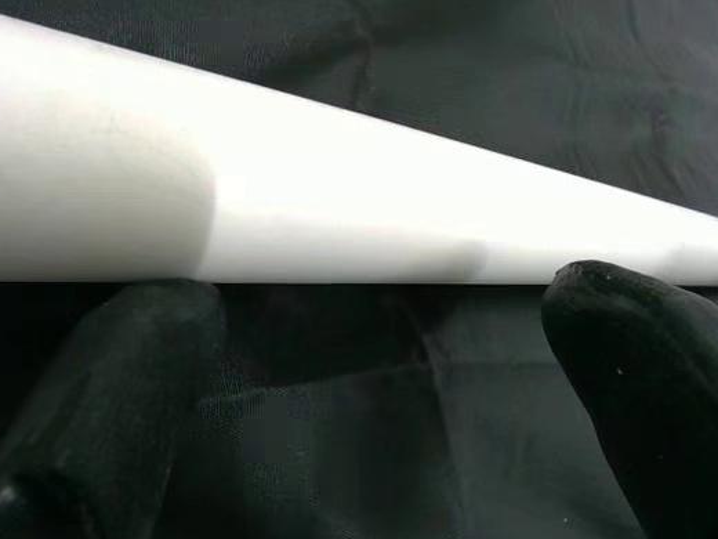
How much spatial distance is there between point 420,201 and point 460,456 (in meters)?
0.062

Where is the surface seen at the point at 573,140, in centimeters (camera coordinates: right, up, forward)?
(8.3, 5.0, 21.8)

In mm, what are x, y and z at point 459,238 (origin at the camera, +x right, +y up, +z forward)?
(21, 7, 119)

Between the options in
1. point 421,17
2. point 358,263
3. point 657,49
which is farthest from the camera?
point 657,49

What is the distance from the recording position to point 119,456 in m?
0.060

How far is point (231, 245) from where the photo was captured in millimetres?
90

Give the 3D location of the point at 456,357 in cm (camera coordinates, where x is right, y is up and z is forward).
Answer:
(2.5, -2.2, 14.2)

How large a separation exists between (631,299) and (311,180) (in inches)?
2.09

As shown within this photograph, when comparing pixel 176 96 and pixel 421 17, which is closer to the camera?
pixel 176 96

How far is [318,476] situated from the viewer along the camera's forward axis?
0.113 metres

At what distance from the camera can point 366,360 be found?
0.129 metres

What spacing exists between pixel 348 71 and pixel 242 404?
3.75 inches

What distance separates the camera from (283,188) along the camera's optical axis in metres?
0.093

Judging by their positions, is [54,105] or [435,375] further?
[435,375]

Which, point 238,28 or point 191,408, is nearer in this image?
point 191,408

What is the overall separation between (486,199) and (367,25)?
0.071 meters

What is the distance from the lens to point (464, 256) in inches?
4.86

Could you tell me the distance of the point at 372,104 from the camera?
15.7 centimetres

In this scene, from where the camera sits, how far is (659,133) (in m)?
0.265

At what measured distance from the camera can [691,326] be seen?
0.070 m

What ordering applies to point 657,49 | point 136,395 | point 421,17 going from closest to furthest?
point 136,395, point 421,17, point 657,49

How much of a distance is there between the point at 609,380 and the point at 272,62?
103 millimetres

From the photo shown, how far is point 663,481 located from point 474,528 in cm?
6.9
